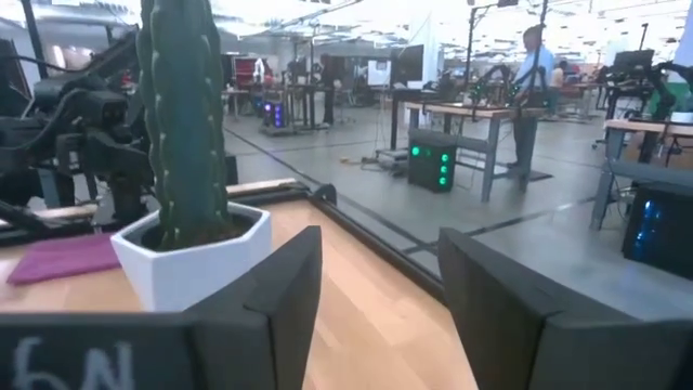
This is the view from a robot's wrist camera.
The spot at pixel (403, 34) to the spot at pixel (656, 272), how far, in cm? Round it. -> About 393 cm.
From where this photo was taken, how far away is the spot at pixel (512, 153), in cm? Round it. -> About 360 cm.
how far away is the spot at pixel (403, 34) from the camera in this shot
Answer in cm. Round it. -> About 477 cm.
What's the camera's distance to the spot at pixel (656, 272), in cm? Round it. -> About 197 cm.
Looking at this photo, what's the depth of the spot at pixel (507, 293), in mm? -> About 70 mm.
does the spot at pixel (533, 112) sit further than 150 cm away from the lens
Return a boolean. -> True
